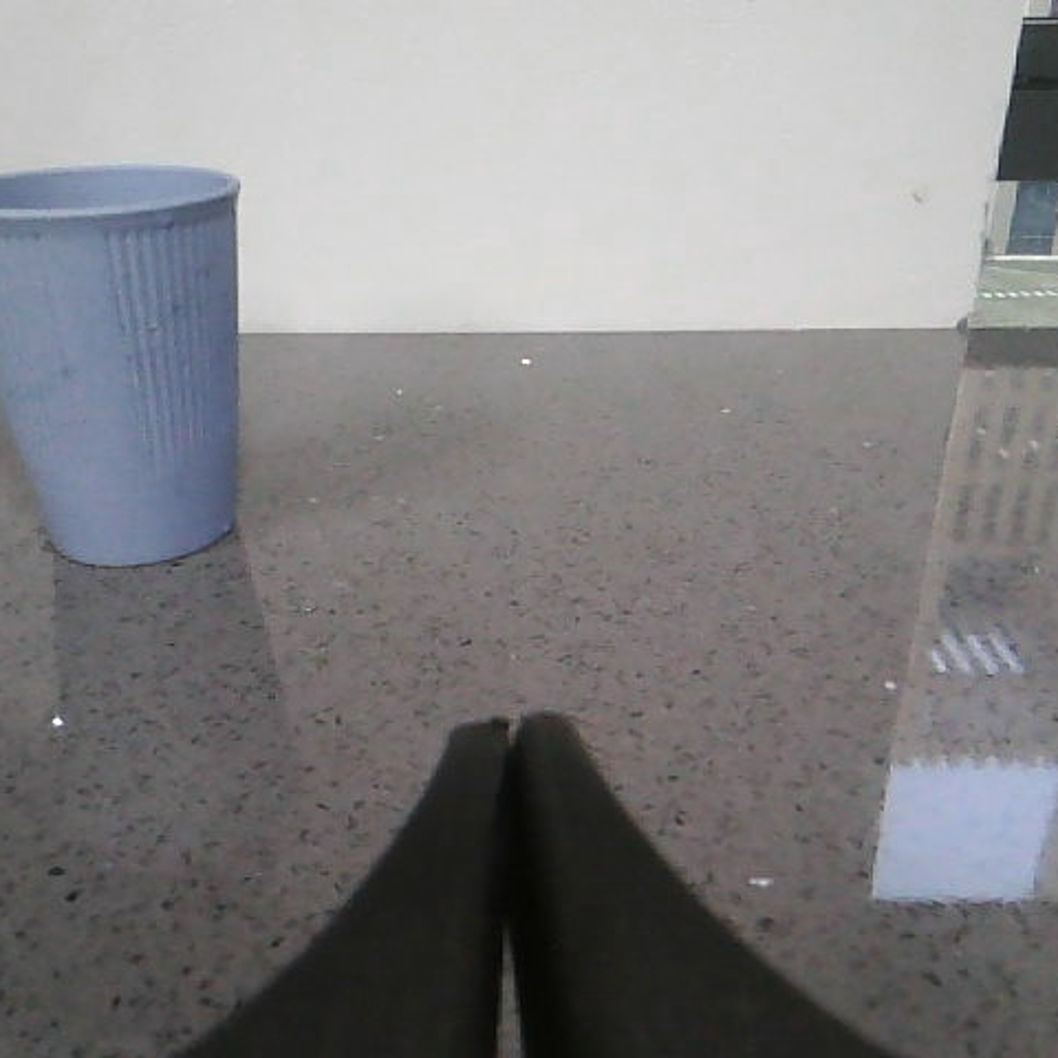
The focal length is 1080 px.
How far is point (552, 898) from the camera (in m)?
0.079
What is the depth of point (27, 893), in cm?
20.8
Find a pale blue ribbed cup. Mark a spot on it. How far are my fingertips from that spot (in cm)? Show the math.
Where the fingertips would meet: at (523, 799), depth ≈ 11.7 cm
Pale blue ribbed cup: at (102, 364), depth ≈ 29.4 cm
Ahead = object depth - fingertip depth = 29.4 - 11.7 = 17.7 cm
Right of the fingertips ≈ -11.3 cm
Down from the fingertips ≈ -7.0 cm
Straight-line distance = √(ahead² + right² + down²) = √(17.7² + (-11.3)² + (-7.0)²) = 22.1 cm
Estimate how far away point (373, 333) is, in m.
0.550
